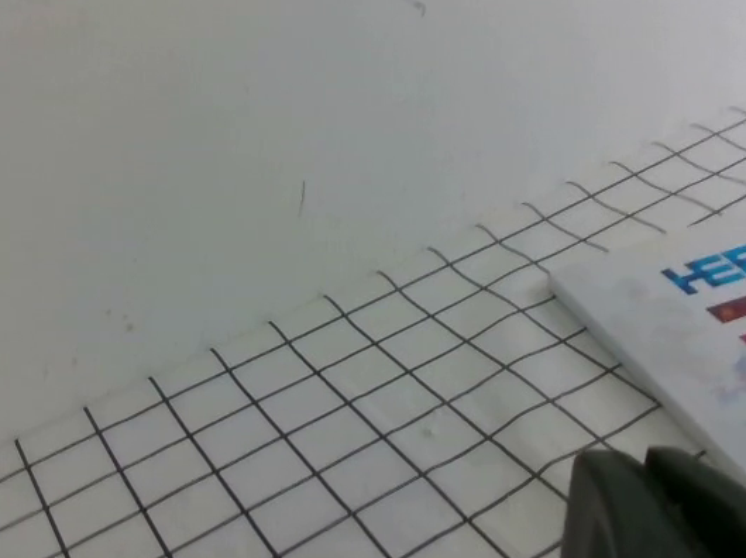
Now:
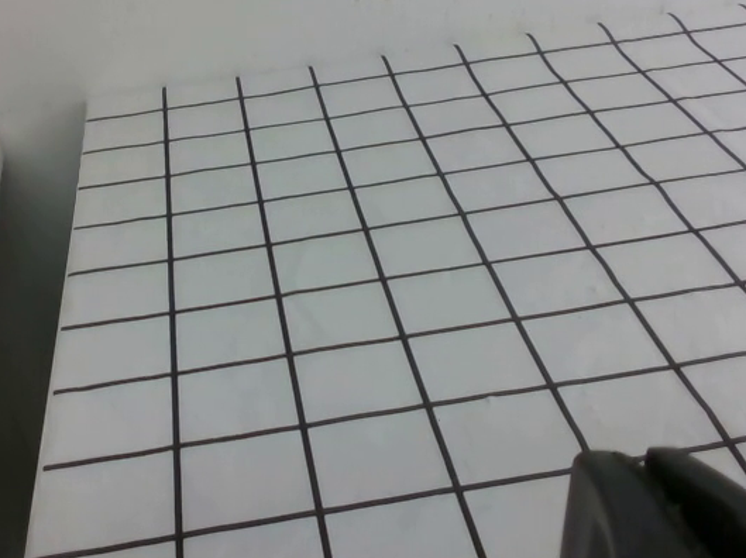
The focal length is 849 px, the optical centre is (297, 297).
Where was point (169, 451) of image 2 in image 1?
out of view
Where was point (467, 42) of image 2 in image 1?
[162, 371]
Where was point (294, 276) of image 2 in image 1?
out of view
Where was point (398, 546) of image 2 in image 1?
out of view
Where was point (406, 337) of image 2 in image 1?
out of view
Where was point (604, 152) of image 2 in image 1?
[305, 483]
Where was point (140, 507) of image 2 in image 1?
out of view
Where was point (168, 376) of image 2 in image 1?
out of view
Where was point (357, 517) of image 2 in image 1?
out of view
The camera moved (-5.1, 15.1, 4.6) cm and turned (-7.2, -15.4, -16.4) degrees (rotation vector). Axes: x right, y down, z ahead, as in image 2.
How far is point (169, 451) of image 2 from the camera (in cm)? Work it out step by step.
Same point in image 1: out of view, so can't triangulate
Depth by eye ≈ 34.6 cm
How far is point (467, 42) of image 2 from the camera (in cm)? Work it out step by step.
Same point in image 1: (162, 371)
Lens distortion: small
Without the rotation = (162, 371) rotated by (7.2, 15.4, 16.4) degrees = (389, 257)
Shift in y = 257 − 42 = 215 px
Pixels from centre = 257 − 297 = -40 px
Depth = (focal length × move down − pixels from centre × move ahead) ÷ shift = (849 × 15.1 − (-40) × 4.6) ÷ 215 = (12819.9 − (-184)) ÷ 215 = 13003.9 ÷ 215 = 60.5 cm
